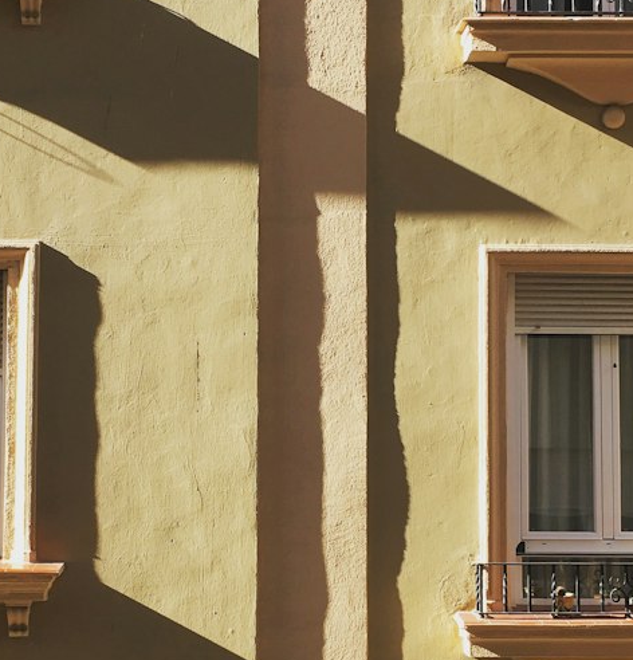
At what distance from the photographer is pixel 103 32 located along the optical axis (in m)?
9.06

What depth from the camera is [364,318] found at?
30.0 feet

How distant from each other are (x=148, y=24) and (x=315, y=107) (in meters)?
1.05

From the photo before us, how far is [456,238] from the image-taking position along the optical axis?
921cm

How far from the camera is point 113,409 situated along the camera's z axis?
898 cm

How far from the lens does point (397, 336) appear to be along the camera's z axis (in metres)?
9.16

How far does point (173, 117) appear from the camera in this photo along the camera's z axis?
357 inches

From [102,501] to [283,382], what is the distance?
1.18 metres

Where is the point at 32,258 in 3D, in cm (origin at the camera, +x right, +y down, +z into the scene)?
(-155, -39, 892)

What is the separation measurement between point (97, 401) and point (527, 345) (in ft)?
8.09

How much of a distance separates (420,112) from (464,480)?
2081 mm

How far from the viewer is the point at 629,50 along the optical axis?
8.99 metres

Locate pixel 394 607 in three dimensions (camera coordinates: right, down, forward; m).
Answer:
(0.43, 1.52, 9.12)

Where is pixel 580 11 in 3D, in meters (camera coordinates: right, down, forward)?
(1.54, -1.86, 9.47)

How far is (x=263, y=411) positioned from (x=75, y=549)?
1259 mm

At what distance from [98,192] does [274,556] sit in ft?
7.29

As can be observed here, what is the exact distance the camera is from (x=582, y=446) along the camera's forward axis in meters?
9.42

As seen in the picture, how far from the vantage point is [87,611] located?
29.3ft
